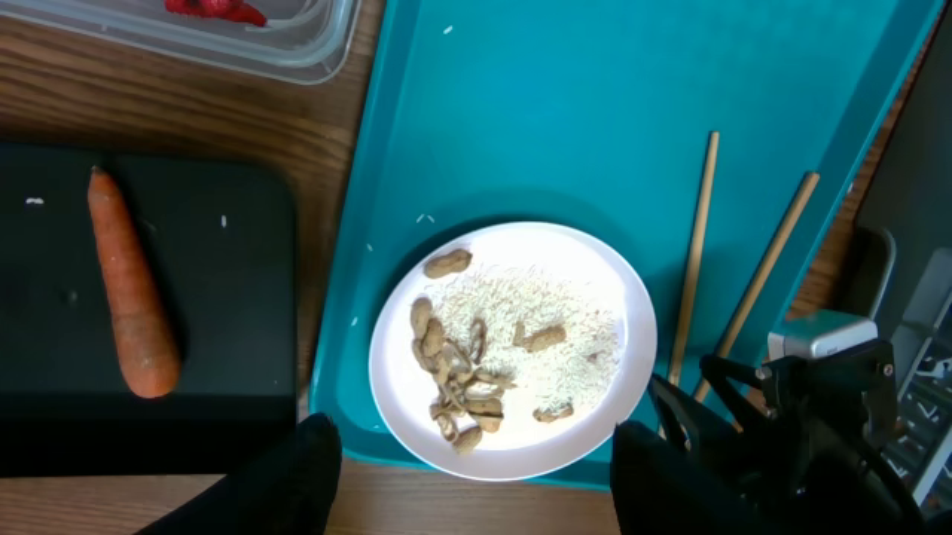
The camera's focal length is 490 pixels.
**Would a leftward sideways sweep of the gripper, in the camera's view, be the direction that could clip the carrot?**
Yes.

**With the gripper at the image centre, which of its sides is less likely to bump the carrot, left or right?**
Right.

